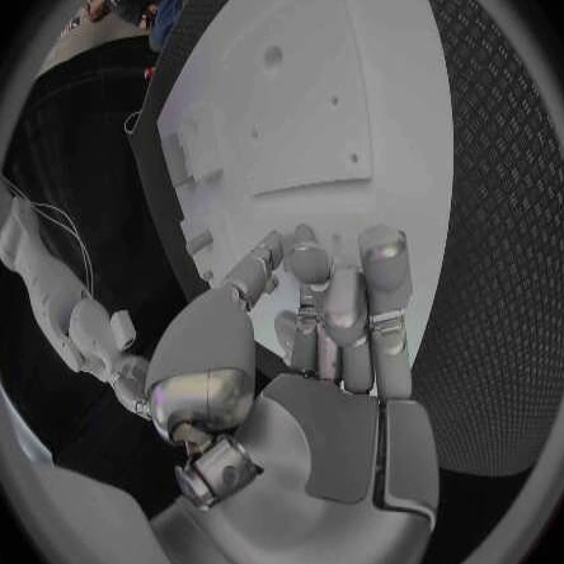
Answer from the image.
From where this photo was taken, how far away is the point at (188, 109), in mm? 140
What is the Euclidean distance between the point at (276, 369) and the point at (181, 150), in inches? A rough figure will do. 15
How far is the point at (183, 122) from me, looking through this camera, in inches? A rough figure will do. 6
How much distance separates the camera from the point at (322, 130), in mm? 91
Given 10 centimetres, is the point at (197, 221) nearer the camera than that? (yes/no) no
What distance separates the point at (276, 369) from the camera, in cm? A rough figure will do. 39
